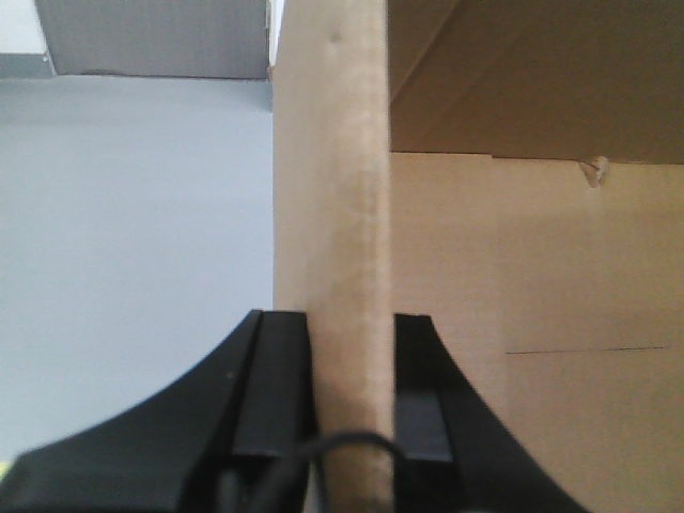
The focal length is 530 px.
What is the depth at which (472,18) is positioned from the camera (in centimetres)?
20.7

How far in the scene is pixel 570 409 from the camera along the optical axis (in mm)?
332

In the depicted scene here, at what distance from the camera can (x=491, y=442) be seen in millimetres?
73

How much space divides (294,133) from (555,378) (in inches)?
10.37

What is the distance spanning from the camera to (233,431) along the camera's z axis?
7.6cm

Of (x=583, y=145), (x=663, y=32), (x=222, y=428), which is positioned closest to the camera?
(x=222, y=428)

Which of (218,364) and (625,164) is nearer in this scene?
(218,364)

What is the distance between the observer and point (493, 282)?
34.3 centimetres

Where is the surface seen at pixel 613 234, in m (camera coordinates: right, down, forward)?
(0.196, 0.001, 0.369)

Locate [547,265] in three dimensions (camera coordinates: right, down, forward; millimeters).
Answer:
(145, 22, 354)

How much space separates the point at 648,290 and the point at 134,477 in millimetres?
386

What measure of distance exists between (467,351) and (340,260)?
26.4 centimetres

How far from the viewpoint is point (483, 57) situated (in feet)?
0.776

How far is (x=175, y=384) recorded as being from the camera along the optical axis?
0.082 metres

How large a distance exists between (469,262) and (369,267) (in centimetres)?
27.4

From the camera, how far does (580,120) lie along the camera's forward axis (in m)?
0.319

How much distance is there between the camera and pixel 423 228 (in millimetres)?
342

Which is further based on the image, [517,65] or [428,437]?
[517,65]

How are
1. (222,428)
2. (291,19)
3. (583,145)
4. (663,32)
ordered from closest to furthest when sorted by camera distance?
(222,428), (291,19), (663,32), (583,145)

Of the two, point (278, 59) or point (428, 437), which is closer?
point (428, 437)

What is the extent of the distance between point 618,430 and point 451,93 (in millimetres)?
233

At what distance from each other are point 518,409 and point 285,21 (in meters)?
0.269

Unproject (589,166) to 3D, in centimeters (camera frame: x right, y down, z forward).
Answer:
(18.6, -4.8, 38.3)
